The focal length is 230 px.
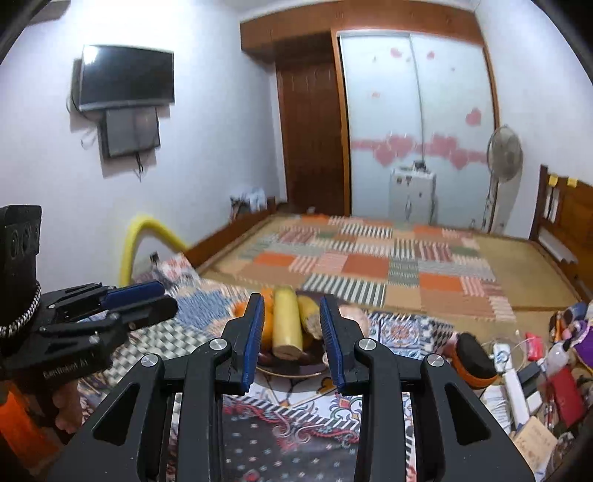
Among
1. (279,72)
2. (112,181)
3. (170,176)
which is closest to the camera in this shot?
(112,181)

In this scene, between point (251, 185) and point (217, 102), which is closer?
point (217, 102)

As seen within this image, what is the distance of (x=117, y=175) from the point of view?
3.379 ft

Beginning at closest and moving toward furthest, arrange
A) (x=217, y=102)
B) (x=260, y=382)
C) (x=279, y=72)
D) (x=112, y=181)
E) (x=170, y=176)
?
1. (x=260, y=382)
2. (x=112, y=181)
3. (x=170, y=176)
4. (x=217, y=102)
5. (x=279, y=72)

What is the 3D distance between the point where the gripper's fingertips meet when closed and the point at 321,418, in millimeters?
188

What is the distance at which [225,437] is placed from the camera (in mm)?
187

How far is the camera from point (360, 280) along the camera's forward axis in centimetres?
79.4

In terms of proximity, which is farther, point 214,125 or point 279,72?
point 279,72

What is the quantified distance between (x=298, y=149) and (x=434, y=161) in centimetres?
167.8

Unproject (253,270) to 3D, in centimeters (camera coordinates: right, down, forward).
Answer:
(-14.9, 9.8, 93.5)

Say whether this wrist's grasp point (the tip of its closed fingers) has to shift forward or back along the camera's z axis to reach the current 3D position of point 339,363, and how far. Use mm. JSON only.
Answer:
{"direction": "back", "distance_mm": 55}

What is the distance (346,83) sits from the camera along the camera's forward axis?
1693 mm

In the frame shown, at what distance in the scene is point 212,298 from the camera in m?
0.46

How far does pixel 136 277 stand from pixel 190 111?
4.259 ft

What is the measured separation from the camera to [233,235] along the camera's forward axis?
119.0cm

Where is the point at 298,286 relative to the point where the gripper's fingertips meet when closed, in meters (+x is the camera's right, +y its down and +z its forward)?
(0.030, 0.105, 0.672)

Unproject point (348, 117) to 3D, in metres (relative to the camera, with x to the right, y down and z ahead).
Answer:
(0.553, -1.197, 1.840)

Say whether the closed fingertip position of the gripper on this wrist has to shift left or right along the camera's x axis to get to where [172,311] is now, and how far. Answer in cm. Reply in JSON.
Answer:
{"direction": "left", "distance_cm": 8.5}

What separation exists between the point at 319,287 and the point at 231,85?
7.065 feet

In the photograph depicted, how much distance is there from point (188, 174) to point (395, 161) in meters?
1.77

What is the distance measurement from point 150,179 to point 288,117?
2019mm

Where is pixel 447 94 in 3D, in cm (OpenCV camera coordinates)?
(139.6, -134.0, 132.7)

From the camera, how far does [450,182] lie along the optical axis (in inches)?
65.10

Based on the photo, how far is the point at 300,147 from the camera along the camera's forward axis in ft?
8.93

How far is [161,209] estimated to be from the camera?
4.559 feet

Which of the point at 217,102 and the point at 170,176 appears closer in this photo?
the point at 170,176

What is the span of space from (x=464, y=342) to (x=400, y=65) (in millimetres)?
2195
